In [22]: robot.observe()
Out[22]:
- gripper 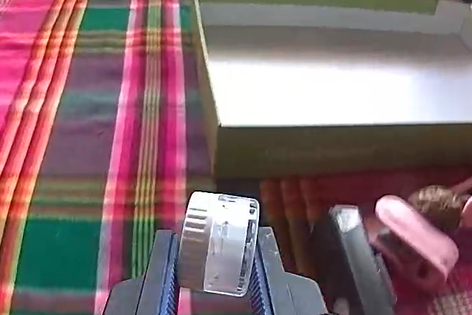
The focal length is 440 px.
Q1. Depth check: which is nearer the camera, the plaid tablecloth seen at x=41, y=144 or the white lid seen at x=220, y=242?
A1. Closer: the white lid

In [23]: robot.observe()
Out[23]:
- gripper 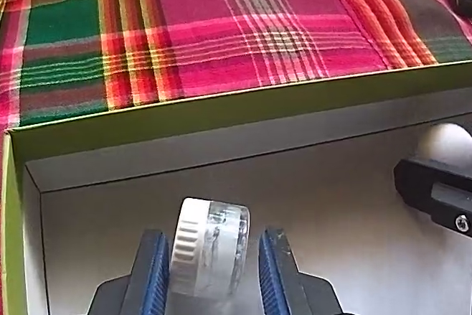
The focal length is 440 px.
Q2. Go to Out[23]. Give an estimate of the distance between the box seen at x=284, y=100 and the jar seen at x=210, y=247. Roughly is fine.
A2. Roughly 5 cm.

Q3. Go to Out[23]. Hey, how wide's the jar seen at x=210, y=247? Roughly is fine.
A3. Probably around 2 cm.

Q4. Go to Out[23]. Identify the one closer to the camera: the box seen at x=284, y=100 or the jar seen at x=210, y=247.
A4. It's the jar.

